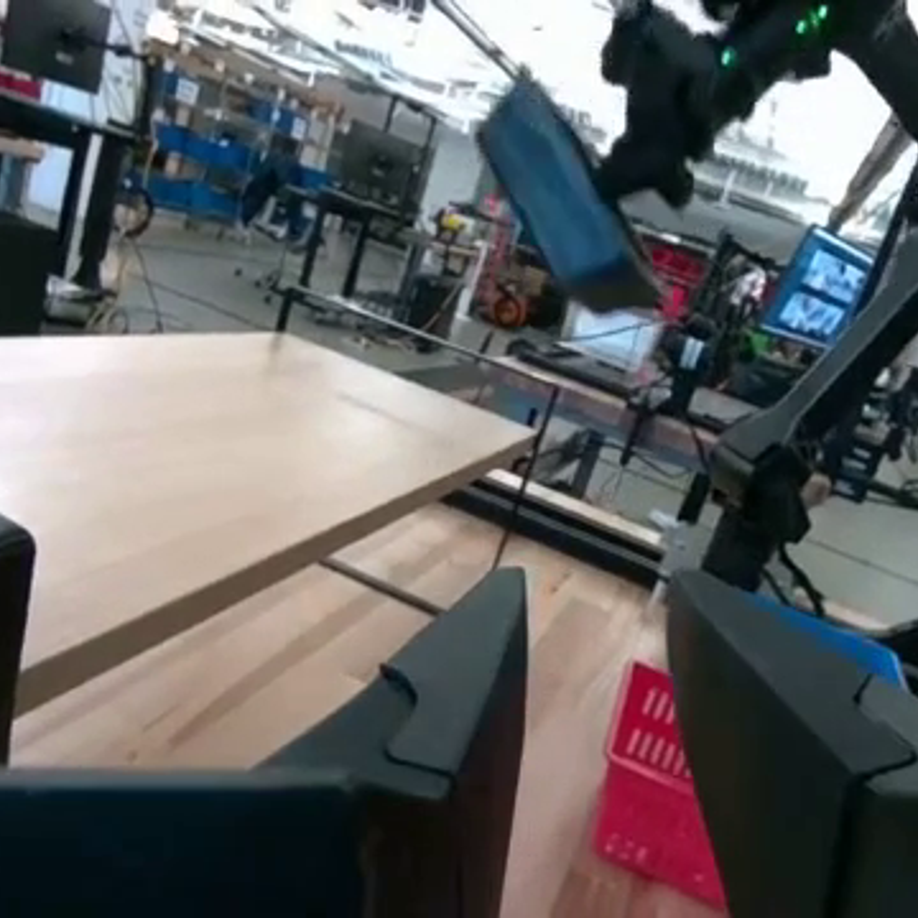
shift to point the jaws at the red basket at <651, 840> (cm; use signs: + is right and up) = (+4.3, -24.2)
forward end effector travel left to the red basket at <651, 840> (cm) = 20.7
